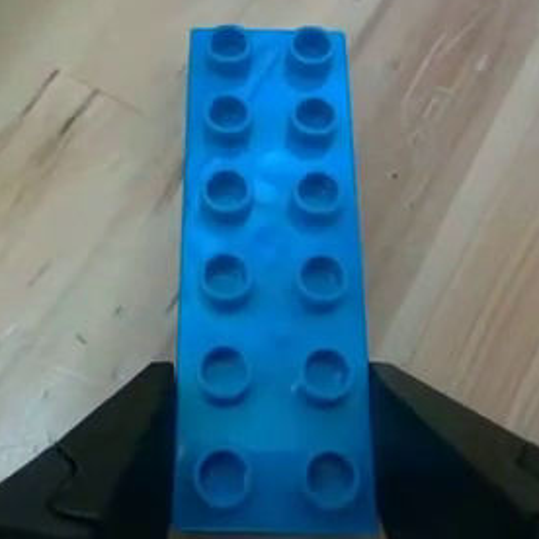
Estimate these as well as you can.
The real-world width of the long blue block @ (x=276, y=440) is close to 2.9 centimeters.
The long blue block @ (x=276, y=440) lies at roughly 9.4 centimeters from the camera.
